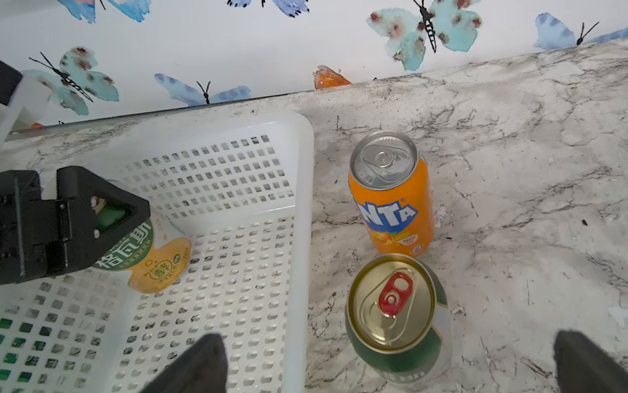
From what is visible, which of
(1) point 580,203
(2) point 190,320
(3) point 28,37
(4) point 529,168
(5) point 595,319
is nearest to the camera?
(5) point 595,319

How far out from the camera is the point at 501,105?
390mm

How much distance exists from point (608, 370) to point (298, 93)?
1.667 feet

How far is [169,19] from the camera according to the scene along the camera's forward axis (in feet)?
1.611

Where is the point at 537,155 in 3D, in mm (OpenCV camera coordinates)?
(241, -41, 342)

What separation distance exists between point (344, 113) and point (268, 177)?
0.147m

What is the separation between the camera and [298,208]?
28.0 centimetres

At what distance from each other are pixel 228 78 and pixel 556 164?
45.5cm

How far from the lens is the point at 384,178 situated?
0.841 feet

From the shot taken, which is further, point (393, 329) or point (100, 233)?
point (100, 233)

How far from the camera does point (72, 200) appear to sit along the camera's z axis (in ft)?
0.895

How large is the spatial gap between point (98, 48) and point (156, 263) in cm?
34.1

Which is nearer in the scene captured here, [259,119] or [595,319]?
[595,319]

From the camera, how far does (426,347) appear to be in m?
0.202

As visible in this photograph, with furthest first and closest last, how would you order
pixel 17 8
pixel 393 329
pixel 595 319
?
pixel 17 8 → pixel 595 319 → pixel 393 329

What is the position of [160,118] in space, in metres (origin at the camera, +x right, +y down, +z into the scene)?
(-0.228, -0.115, 0.589)

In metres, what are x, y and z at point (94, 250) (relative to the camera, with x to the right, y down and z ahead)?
(-0.146, 0.032, 0.282)

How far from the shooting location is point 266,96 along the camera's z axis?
1.819ft

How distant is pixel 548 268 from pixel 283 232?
0.858ft

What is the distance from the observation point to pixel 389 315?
0.210m

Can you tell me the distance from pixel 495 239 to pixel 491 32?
263mm

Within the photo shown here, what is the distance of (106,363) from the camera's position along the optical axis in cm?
39.0

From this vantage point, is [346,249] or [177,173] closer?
[346,249]
